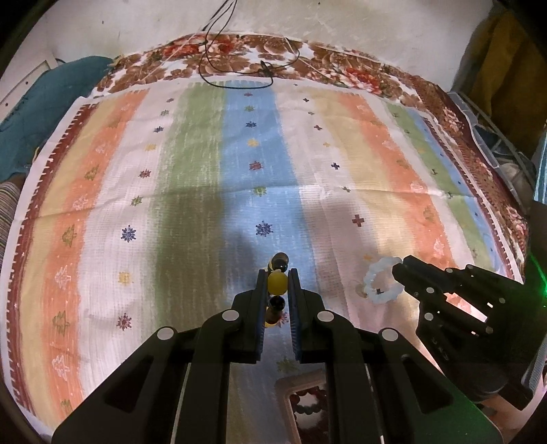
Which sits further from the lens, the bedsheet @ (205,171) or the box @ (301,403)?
the bedsheet

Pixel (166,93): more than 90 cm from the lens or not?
nope

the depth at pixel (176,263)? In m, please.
It's 0.233 m away.

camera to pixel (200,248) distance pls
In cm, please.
It's 25.0 cm away.

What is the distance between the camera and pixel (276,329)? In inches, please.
I'd estimate 8.6 in.

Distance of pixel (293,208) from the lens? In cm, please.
That's 30.1 cm.

